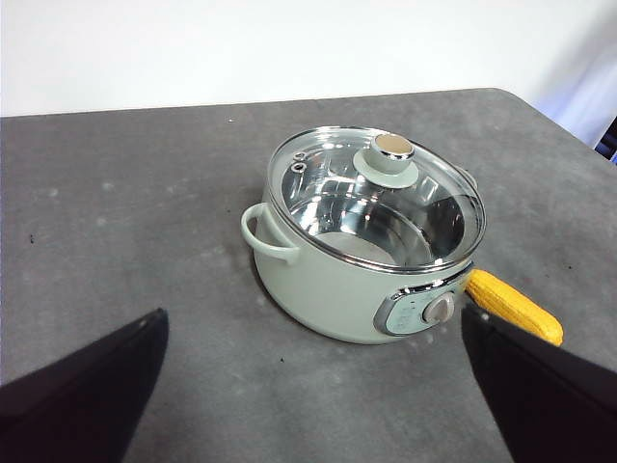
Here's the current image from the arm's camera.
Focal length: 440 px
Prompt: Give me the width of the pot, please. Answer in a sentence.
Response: I'd put it at 8.6 in.

